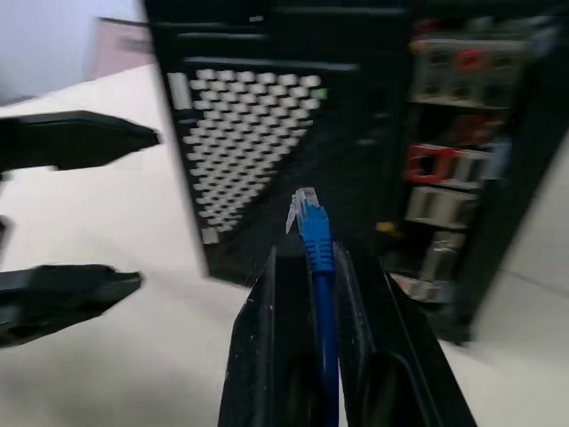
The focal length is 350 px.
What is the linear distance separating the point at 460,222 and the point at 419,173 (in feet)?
0.12

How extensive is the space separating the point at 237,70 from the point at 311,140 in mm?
48

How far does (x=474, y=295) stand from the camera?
0.653 feet

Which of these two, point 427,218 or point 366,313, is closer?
point 366,313

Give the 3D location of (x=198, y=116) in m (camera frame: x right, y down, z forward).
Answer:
(-0.043, -0.052, 0.187)

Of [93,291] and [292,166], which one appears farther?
[292,166]

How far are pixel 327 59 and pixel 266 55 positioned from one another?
0.03m

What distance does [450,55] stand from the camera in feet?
0.44

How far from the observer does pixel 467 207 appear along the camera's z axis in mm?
170

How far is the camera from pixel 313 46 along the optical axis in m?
0.15

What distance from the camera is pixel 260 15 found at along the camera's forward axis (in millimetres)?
146

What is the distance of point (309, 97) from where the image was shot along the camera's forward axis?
0.16 m

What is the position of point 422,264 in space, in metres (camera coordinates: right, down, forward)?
(0.082, 0.029, 0.200)

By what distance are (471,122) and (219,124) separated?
0.393 ft

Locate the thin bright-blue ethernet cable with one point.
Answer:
[319, 266]

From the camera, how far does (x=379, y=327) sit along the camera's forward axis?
0.06 meters

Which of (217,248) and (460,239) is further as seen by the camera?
(217,248)

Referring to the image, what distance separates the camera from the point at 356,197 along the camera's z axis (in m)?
0.19
